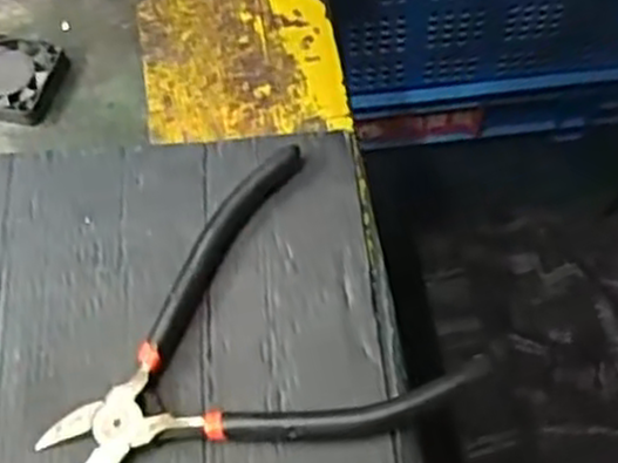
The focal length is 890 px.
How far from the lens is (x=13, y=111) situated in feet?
1.291

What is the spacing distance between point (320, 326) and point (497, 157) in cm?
72.6

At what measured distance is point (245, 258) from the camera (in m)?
0.358

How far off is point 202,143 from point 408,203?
717 millimetres

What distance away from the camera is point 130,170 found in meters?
0.381

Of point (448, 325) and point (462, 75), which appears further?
point (462, 75)

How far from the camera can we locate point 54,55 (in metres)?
0.406

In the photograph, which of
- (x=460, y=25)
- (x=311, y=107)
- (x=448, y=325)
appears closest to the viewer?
(x=311, y=107)

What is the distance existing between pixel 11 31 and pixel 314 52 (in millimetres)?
150

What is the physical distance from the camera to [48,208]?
0.372m

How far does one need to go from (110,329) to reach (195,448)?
0.197ft

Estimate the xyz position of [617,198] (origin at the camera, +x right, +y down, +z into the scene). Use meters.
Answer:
(0.392, -0.042, 1.117)

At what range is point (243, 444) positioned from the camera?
32.6 cm

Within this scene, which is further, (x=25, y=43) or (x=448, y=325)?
(x=448, y=325)

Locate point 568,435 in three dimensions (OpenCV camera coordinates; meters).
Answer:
(0.125, 0.098, 0.432)

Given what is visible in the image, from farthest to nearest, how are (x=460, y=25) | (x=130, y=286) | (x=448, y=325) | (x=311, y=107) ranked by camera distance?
(x=460, y=25)
(x=448, y=325)
(x=311, y=107)
(x=130, y=286)

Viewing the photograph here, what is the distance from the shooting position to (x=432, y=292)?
503 millimetres

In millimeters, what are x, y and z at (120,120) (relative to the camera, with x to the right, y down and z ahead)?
(-85, -50, 399)

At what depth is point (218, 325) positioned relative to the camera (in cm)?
34.8

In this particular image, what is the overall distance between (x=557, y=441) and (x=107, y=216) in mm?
239

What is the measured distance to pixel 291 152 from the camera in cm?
37.0

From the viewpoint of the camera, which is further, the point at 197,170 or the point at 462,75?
the point at 462,75

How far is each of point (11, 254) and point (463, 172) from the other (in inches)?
29.87
